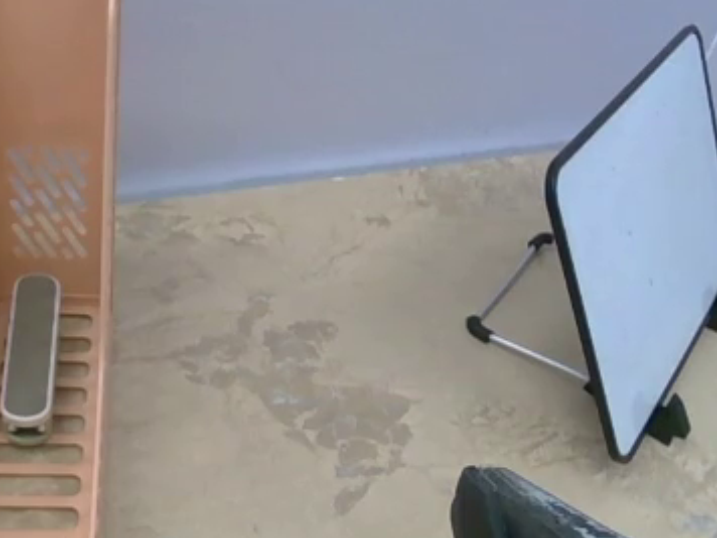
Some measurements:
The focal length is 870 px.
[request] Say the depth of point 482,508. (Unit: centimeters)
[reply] The camera is 14.2cm from point 482,508.
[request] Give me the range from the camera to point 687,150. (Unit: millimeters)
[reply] Somewhere near 686mm.
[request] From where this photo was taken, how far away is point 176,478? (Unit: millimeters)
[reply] I'd estimate 515mm.
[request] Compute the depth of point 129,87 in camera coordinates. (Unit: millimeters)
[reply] Looks like 695mm.
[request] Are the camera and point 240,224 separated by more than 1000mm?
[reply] no
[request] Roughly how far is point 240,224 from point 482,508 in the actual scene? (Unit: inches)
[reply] Approximately 23.8in.
